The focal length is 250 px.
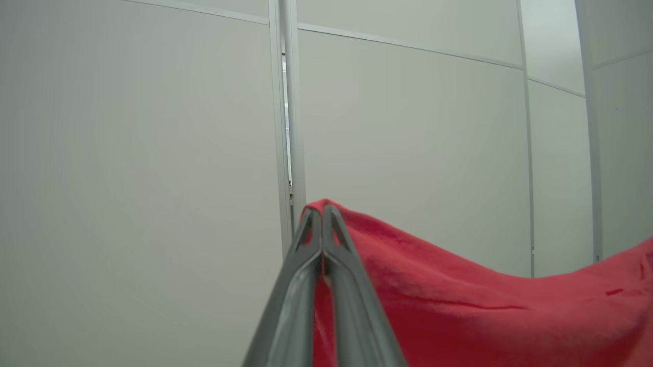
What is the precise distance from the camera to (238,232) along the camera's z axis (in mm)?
651

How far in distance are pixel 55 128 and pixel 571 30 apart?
6.105ft

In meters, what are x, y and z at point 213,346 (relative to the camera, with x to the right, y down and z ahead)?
(-0.287, 0.387, 0.621)

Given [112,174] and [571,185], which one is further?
[571,185]

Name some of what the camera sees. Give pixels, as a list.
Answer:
- red cloth [459,316]

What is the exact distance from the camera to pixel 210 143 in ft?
2.021

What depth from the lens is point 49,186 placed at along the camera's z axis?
0.487m

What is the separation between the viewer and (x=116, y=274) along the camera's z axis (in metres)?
0.540

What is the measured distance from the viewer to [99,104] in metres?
0.519

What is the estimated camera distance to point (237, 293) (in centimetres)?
65.0

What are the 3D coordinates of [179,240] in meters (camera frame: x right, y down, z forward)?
(-0.354, 0.111, 0.595)

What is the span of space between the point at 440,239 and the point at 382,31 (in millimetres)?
743

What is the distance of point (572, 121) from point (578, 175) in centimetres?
24.9

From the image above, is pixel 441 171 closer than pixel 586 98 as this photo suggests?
Yes

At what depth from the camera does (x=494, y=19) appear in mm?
1011

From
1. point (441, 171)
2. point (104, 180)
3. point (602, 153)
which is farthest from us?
point (602, 153)

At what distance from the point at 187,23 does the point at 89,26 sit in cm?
20.3

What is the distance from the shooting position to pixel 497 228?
103.8cm
